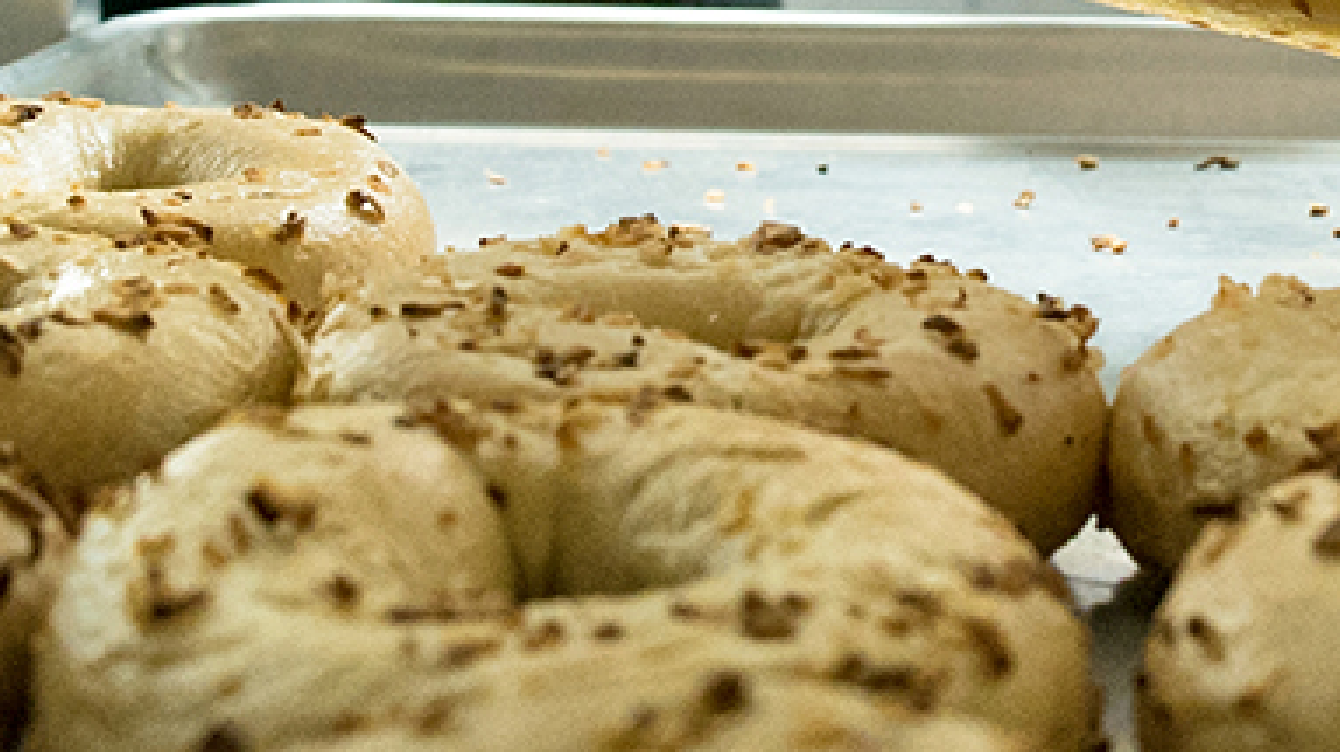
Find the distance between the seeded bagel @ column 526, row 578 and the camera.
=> About 48.2 centimetres.
